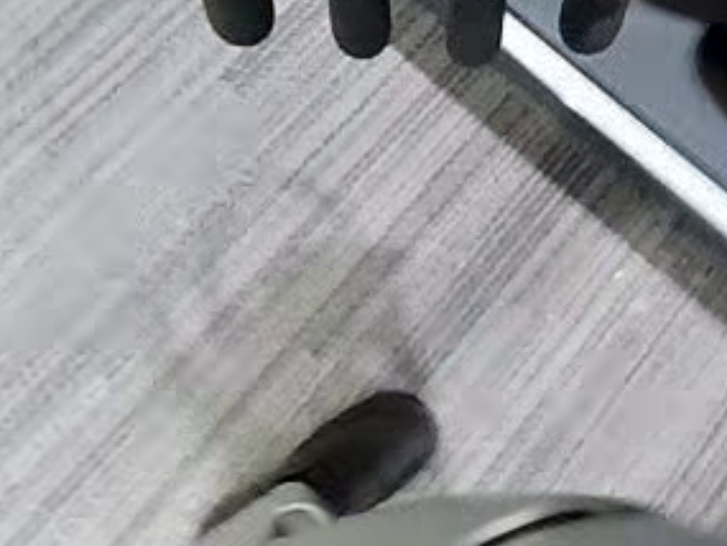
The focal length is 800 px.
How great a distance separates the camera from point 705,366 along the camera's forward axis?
1.949 ft

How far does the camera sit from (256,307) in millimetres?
606

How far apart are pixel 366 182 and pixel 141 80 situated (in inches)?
7.36

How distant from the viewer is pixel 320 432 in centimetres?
59.4

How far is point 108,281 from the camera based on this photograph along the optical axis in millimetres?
609

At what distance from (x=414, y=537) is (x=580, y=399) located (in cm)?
42.8

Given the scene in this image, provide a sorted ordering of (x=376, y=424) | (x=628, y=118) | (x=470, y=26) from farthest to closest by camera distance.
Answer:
(x=376, y=424)
(x=628, y=118)
(x=470, y=26)

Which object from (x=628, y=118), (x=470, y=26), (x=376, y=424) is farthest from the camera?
(x=376, y=424)

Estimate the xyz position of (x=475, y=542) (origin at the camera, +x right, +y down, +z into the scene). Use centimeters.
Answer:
(2.5, 5.7, 17.5)

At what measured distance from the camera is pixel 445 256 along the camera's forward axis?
1.990ft

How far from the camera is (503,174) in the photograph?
612 millimetres

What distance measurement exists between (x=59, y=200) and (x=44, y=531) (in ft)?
0.747

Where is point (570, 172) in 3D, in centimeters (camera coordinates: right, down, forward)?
(16.4, -8.0, 61.1)

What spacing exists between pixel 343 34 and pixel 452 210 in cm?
41.2

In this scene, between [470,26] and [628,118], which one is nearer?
[470,26]

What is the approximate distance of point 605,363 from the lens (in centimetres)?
59.6

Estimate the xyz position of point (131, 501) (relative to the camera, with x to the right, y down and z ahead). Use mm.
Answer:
(-155, 154, 594)

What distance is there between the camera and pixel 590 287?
0.602 m

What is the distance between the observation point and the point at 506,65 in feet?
1.639

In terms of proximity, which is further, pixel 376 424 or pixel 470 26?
pixel 376 424

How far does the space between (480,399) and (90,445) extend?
0.896 feet

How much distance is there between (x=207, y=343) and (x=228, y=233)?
81mm

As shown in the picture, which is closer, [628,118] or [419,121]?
[628,118]
